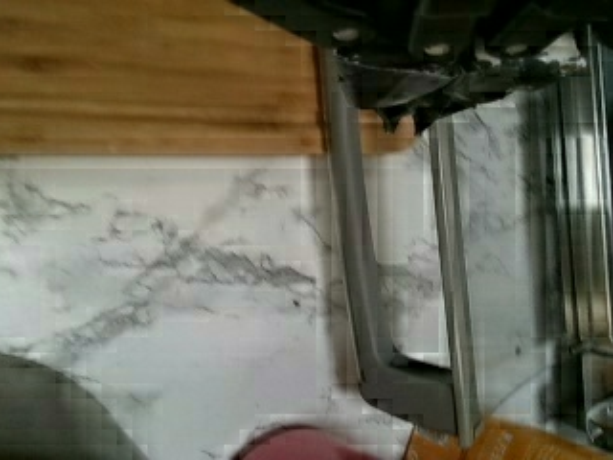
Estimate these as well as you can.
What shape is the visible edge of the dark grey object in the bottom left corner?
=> Its visible edge is curved, like part of a circle.
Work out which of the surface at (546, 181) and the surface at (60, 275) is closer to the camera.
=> surface at (60, 275)
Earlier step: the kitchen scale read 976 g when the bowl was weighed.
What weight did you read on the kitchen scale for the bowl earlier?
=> The kitchen scale read 976 g for the bowl.
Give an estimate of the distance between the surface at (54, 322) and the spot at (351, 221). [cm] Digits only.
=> 14.9
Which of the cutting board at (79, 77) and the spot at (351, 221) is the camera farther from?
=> spot at (351, 221)
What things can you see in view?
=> A wooden board, a marble-patterned surface, a grey frame-like object, a black gripper part, a dark grey rounded object, a pinkish-red rounded object, an orange item and something shiny and metallic
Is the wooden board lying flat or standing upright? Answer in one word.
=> Flat
